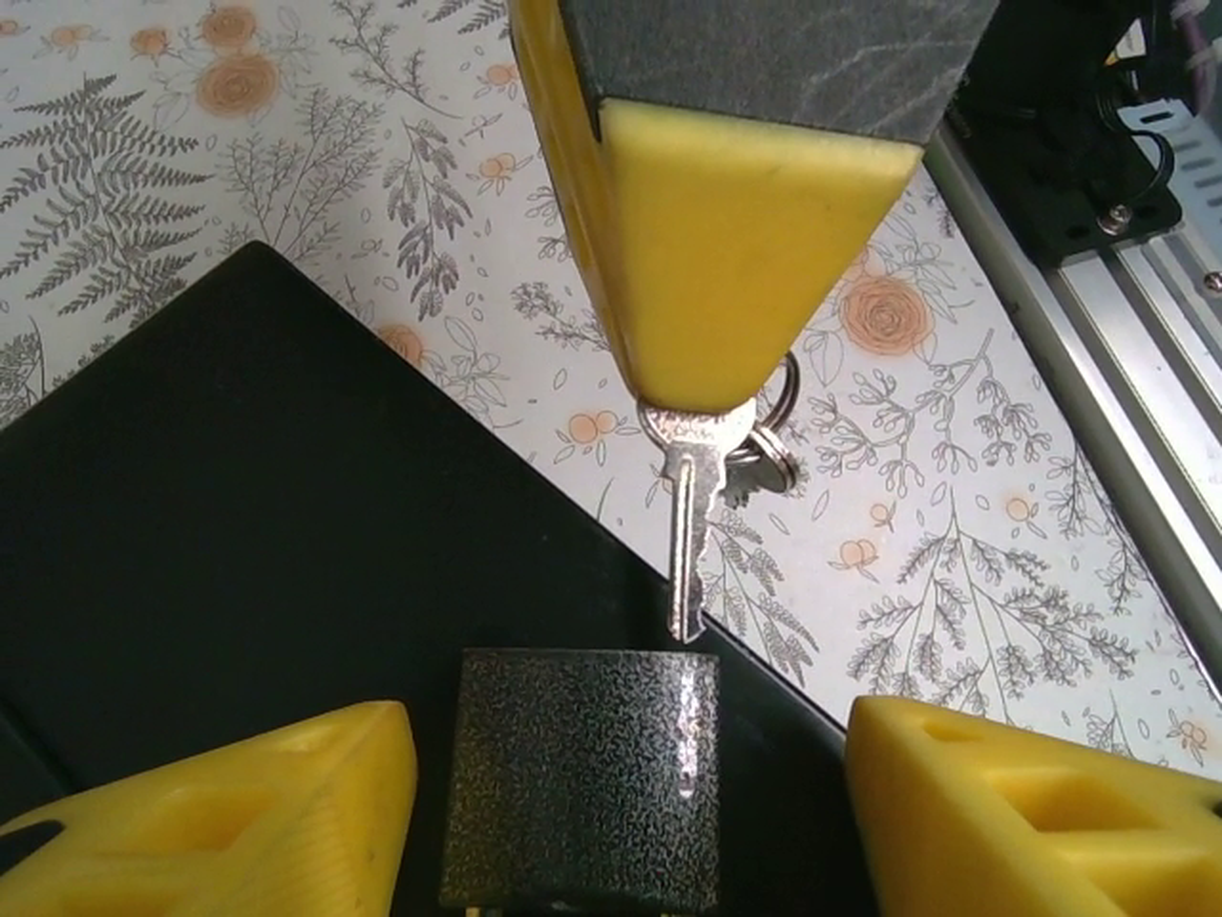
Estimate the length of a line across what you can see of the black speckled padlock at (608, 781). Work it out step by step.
Actual size ≈ 3.0 cm
Endpoints: (451, 779), (716, 784)
Size in pixels = √((716 - 451)² + (784 - 779)²) = 265 px
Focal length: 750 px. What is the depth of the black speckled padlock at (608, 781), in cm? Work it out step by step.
Depth = focal length · actual size / size in pixels = 750 · 3.0 / 265 = 8.5 cm
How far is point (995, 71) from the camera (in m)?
0.334
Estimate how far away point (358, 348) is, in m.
0.121
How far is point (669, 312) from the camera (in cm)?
8.9
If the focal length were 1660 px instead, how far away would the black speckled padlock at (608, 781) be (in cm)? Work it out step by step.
Depth = focal length · actual size / size in pixels = 1660 · 3.0 / 265 = 18.8 cm
